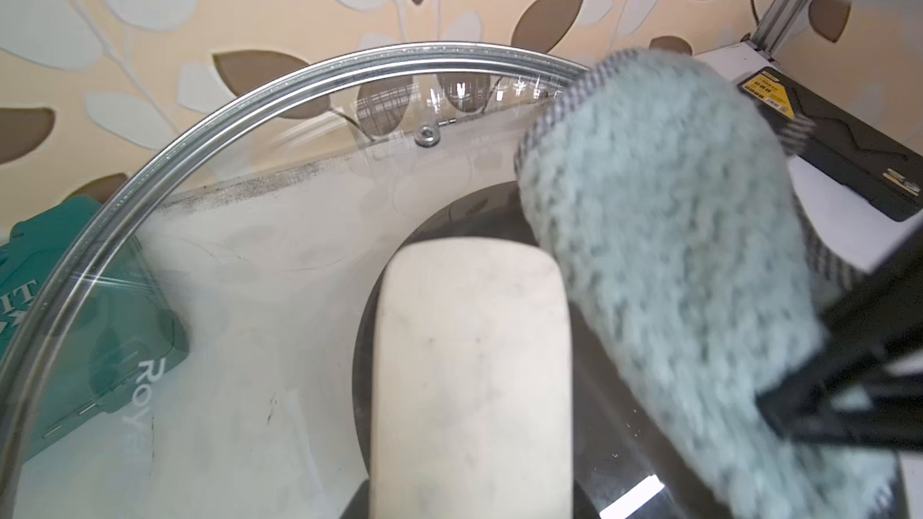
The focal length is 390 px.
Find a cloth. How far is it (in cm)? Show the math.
Location: (669, 265)
Opposite edges: (623, 381), (812, 278)
Size in pixels = sqrt((812 - 623)^2 + (381 - 278)^2) = 215 px
Real size ≈ 6.4 cm
Depth = focal length * real size / size in pixels = 390 * 6.4 / 215 = 11.6 cm
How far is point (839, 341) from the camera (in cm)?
10.6
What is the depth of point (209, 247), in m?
0.412
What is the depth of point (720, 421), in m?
0.115
